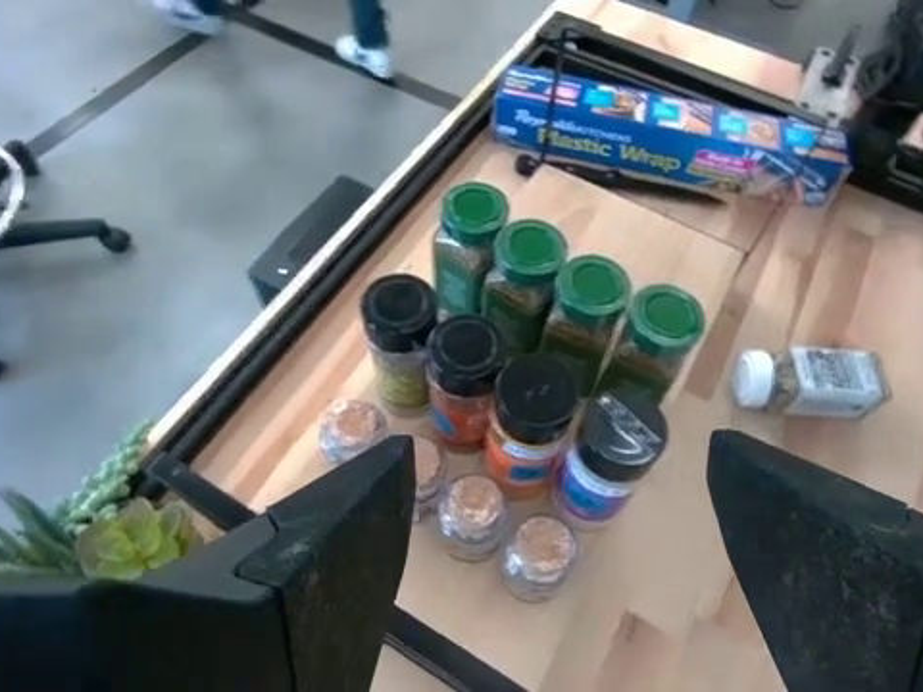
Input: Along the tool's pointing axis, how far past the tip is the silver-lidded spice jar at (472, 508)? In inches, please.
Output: Around 7.7 in to go.
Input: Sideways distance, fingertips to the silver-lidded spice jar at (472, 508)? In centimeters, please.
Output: About 2.6 cm left.
